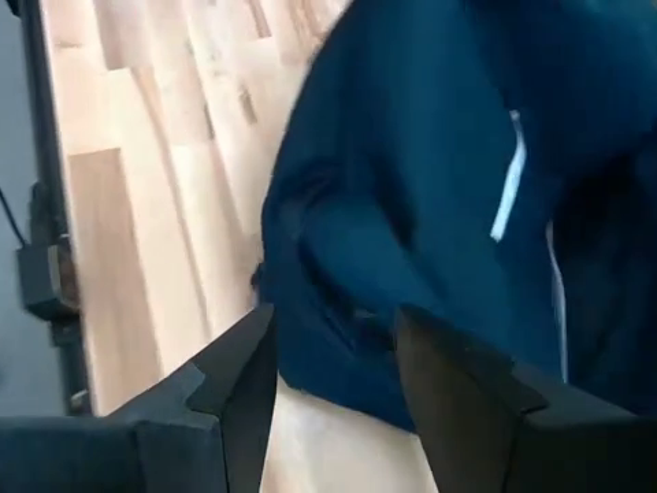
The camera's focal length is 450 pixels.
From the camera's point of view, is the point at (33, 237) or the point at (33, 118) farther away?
The point at (33, 118) sits farther back.
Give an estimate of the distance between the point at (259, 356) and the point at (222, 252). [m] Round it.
My estimate is 0.31 metres.
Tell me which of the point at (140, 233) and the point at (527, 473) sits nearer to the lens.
Should be the point at (527, 473).
